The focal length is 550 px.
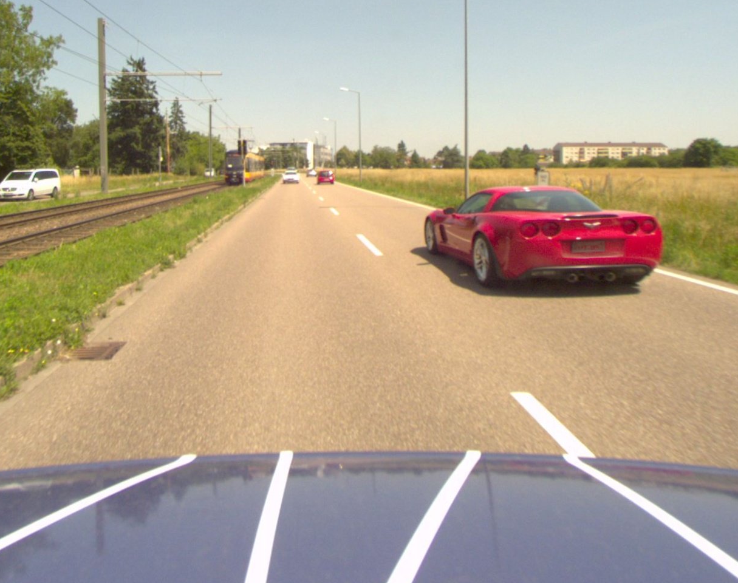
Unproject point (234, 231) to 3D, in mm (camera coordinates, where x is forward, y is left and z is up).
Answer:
(14527, 3675, 1575)

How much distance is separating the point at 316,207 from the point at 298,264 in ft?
45.6

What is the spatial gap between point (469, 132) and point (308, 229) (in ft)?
25.8

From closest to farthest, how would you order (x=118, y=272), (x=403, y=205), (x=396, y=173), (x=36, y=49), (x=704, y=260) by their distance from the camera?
(x=704, y=260) < (x=118, y=272) < (x=403, y=205) < (x=36, y=49) < (x=396, y=173)

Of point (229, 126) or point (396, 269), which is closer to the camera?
point (396, 269)

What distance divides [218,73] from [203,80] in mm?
1045

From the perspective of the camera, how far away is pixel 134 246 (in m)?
9.81

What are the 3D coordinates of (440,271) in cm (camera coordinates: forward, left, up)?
(892, -103, 35)

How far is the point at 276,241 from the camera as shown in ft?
41.1

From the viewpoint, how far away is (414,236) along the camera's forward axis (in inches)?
520

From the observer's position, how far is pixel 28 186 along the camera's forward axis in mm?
29274

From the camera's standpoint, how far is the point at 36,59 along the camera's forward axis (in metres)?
31.9

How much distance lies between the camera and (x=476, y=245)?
7.37 metres

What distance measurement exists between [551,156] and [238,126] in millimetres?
67733

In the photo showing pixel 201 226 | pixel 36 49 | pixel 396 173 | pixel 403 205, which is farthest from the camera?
pixel 396 173

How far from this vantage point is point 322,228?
14844 millimetres

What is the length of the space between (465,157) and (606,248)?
15.1 meters

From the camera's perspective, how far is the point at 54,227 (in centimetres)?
1560

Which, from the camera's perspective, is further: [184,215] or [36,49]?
[36,49]

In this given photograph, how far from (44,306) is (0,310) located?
0.45 metres

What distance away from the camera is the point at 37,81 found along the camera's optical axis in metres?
32.6

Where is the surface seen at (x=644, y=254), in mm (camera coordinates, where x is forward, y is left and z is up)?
(5127, -2282, 360)
